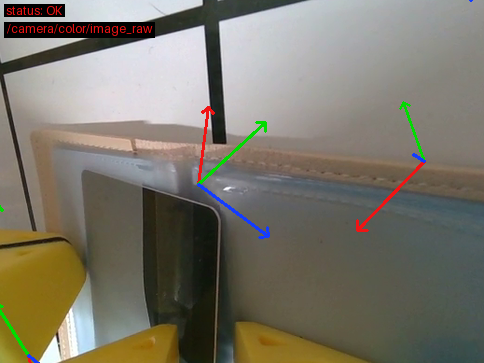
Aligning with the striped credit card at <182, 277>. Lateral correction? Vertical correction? Jog 0.3 inches left and 0.5 inches up.
